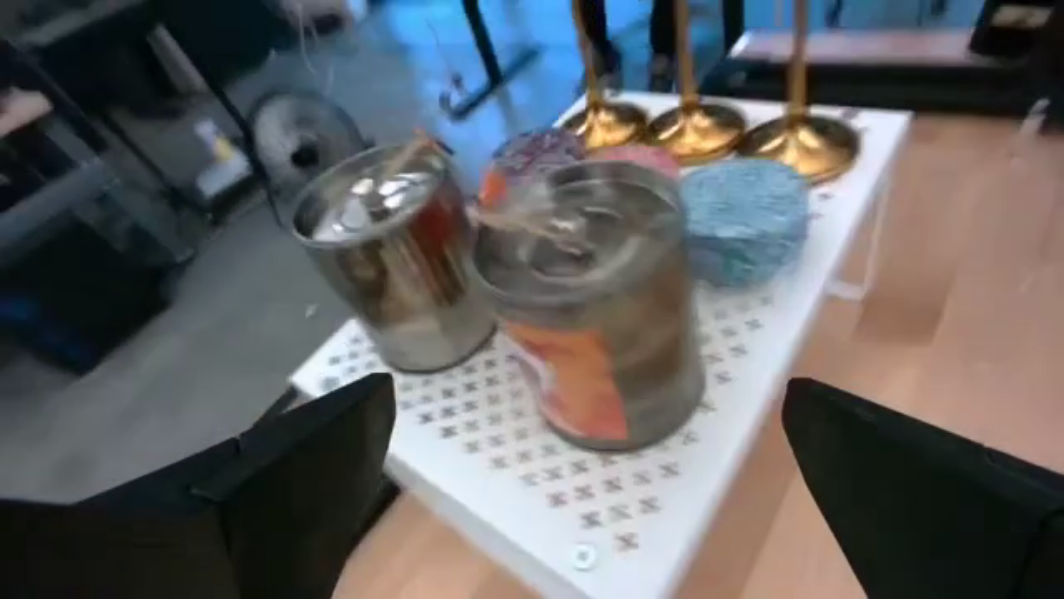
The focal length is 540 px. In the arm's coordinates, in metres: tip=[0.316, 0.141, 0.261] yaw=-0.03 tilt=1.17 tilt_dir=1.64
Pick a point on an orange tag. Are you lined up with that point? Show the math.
Orange tag: at (562, 358)
Where the gripper would land if it went straight down: (646, 586)
Gap right in the image ≈ -0.014 m
Gap up in the image ≈ 0.053 m
Image right, in the arm's axes = (cos(yaw), sin(yaw)) = (cos(-0.03), sin(-0.03)) = (1.000, -0.030)
Image up, in the arm's axes = (-sin(yaw), cos(yaw)) = (0.030, 1.000)
Move = gap right × image right + gap up × image up = -0.014 × (1.000, -0.030) + 0.053 × (0.030, 1.000) = (-0.012, 0.053) m
New position = tip + move = (0.316, 0.141) + (-0.012, 0.053) = (0.304, 0.194) m
Distance to move = √((-0.012)² + 0.053²) = 0.054 m
Lined up (within 0.02 m)? 0.054 ≥ 0.02, so no
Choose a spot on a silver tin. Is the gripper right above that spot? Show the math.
Silver tin: at (383, 232)
Where the gripper would land if it went straight down: (646, 586)
Gap right in the image ≈ -0.082 m
Gap up in the image ≈ 0.116 m
Image right, in the arm's axes = (cos(yaw), sin(yaw)) = (cos(-0.03), sin(-0.03)) = (1.000, -0.030)
Image up, in the arm's axes = (-sin(yaw), cos(yaw)) = (0.030, 1.000)
Move = gap right × image right + gap up × image up = -0.082 × (1.000, -0.030) + 0.116 × (0.030, 1.000) = (-0.079, 0.118) m
New position = tip + move = (0.316, 0.141) + (-0.079, 0.118) = (0.237, 0.259) m
Distance to move = √((-0.079)² + 0.118²) = 0.142 m
Lined up (within 0.02 m)? 0.142 ≥ 0.02, so no
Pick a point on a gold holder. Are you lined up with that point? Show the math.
Gold holder: at (810, 142)
Where the gripper would land if it went straight down: (646, 586)
Gap right in the image ≈ 0.126 m
Gap up in the image ≈ 0.213 m
Image right, in the arm's axes = (cos(yaw), sin(yaw)) = (cos(-0.03), sin(-0.03)) = (1.000, -0.030)
Image up, in the arm's axes = (-sin(yaw), cos(yaw)) = (0.030, 1.000)
Move = gap right × image right + gap up × image up = 0.126 × (1.000, -0.030) + 0.213 × (0.030, 1.000) = (0.132, 0.209) m
New position = tip + move = (0.316, 0.141) + (0.132, 0.209) = (0.448, 0.350) m
Distance to move = √(0.132² + 0.209²) = 0.247 m
Lined up (within 0.02 m)? 0.247 ≥ 0.02, so no
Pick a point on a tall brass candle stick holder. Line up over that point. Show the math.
Tall brass candle stick holder: at (607, 123)
Where the gripper would land if it went straight down: (646, 586)
Gap right in the image ≈ 0.019 m, ignoring height (the point only appears left of the landing spot because of the viewpoint)
Gap up in the image ≈ 0.292 m
Image right, in the arm's axes = (cos(yaw), sin(yaw)) = (cos(-0.03), sin(-0.03)) = (1.000, -0.030)
Image up, in the arm's axes = (-sin(yaw), cos(yaw)) = (0.030, 1.000)
Move = gap right × image right + gap up × image up = 0.019 × (1.000, -0.030) + 0.292 × (0.030, 1.000) = (0.028, 0.291) m
New position = tip + move = (0.316, 0.141) + (0.028, 0.291) = (0.344, 0.432) m
Distance to move = √(0.028² + 0.291²) = 0.292 m
Lined up already (within 0.02 m)? 0.292 ≥ 0.02, so no
